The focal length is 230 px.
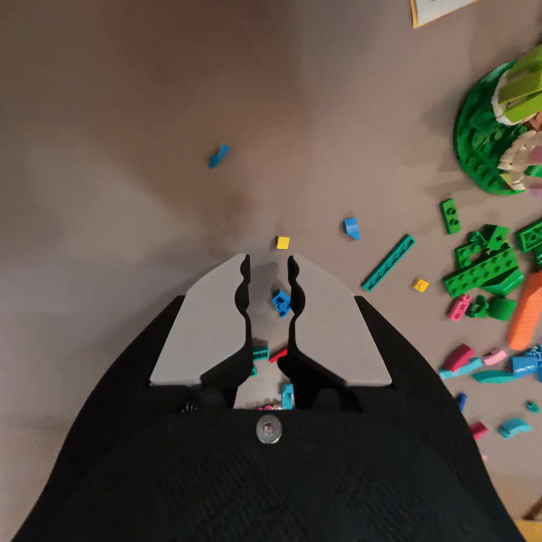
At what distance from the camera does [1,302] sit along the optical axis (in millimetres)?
151

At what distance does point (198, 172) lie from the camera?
0.449ft

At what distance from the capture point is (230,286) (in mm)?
99

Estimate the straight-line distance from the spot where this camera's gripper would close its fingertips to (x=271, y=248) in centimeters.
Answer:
1.3

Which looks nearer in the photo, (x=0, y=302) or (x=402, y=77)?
(x=402, y=77)

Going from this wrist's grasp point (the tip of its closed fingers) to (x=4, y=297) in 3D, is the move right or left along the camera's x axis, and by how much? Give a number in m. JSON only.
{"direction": "left", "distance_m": 0.175}

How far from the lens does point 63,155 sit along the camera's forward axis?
128mm

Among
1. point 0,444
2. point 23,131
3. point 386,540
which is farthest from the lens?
point 0,444

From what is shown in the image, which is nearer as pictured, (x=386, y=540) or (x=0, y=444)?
(x=386, y=540)

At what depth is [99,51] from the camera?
0.116m

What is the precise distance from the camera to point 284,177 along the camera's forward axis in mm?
142

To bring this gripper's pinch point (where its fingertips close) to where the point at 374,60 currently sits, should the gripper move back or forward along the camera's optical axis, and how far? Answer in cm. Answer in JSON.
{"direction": "back", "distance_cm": 1.8}

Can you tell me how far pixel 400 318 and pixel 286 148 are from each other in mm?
152

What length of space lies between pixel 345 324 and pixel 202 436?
5.5cm

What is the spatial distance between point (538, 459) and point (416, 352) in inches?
14.08

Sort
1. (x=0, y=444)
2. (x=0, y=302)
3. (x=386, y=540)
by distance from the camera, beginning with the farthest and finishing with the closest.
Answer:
(x=0, y=444) → (x=0, y=302) → (x=386, y=540)

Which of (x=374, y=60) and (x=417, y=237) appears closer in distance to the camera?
(x=374, y=60)

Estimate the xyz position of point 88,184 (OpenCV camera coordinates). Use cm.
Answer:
(-10.7, -5.1, 13.4)

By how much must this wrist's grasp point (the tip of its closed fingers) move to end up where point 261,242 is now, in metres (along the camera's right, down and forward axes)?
(-0.006, -0.011, 0.008)

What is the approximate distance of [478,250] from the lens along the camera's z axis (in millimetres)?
163

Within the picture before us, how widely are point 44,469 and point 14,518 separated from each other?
7.3cm

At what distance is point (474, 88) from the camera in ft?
0.431

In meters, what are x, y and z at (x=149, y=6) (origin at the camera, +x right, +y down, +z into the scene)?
(-0.060, -0.130, 0.112)

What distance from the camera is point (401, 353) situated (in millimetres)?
71

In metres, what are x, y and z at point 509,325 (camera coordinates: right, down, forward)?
(0.201, 0.046, 0.191)

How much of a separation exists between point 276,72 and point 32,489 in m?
0.381

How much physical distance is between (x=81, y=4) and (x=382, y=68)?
15.6 cm
